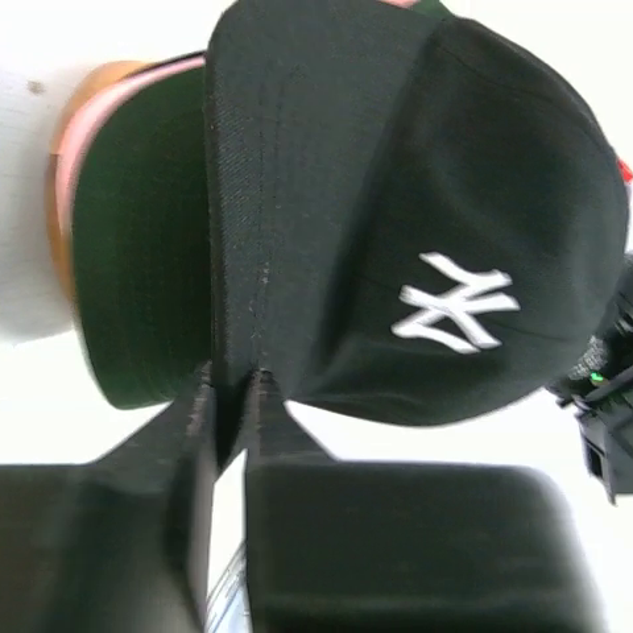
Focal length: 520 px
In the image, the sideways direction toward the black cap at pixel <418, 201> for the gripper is right.
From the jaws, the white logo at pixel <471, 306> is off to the right as seen in the photo.
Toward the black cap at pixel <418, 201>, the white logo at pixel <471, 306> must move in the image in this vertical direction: up.
